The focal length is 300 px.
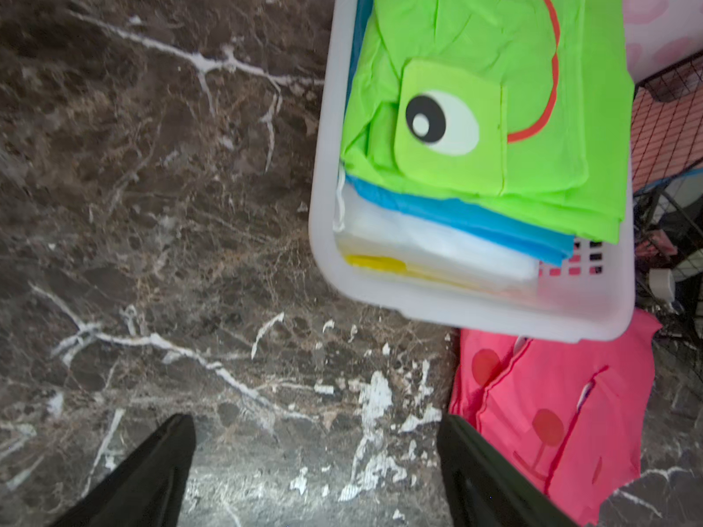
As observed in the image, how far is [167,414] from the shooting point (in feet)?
0.661

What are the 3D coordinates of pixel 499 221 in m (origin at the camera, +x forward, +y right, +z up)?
(0.220, 0.101, 0.028)

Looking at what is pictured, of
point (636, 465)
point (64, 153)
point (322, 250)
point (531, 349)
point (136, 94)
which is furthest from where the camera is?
point (636, 465)

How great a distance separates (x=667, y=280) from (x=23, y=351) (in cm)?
61.5

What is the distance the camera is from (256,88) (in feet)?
0.836

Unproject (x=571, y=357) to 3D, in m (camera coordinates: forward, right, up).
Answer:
(0.346, 0.231, -0.094)

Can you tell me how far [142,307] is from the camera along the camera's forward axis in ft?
0.660

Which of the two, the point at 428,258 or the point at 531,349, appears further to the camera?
the point at 531,349

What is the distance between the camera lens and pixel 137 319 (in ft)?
0.653

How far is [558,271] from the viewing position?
0.270 metres

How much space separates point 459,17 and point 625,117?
0.145m

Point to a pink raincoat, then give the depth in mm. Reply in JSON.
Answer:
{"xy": [551, 402], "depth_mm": 326}

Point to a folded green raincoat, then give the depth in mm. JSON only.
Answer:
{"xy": [496, 91], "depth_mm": 205}

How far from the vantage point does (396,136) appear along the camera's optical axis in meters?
0.178

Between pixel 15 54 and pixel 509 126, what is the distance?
0.347m

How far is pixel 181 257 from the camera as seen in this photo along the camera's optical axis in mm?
216

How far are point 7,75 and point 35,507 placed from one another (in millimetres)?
275

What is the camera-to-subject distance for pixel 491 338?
0.311 meters

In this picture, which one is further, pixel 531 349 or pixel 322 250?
pixel 531 349
